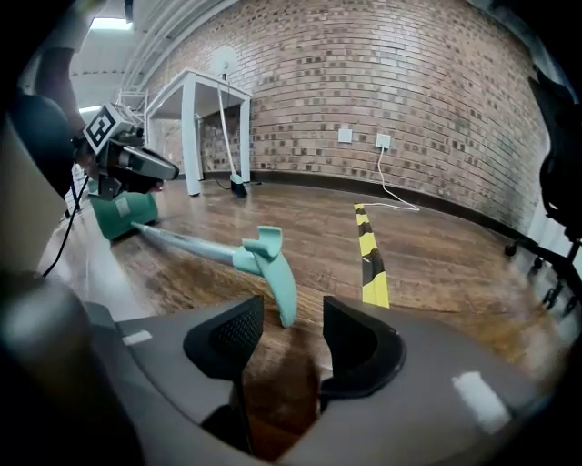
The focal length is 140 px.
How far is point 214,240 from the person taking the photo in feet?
1.018

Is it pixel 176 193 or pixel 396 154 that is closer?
pixel 396 154

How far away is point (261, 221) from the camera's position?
0.417m

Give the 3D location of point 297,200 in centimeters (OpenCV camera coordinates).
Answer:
(2.0, -13.9, 64.7)

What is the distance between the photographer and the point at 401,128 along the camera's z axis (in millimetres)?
631

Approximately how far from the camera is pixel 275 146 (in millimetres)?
994

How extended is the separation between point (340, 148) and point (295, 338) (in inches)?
40.89

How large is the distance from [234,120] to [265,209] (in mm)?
1129

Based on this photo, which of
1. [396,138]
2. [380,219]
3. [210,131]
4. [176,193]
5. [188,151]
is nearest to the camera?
[380,219]

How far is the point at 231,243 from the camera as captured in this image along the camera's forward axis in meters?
0.303

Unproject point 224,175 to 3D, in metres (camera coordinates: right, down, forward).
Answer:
(-0.723, -0.567, 1.281)

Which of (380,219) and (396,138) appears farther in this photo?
(396,138)

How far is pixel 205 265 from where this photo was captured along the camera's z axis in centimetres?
23.3

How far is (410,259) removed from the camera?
0.853 ft

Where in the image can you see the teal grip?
(273, 274)

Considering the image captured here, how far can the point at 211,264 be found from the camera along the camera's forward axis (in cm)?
23.6

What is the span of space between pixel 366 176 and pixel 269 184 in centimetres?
72.4

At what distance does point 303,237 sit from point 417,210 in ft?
2.693
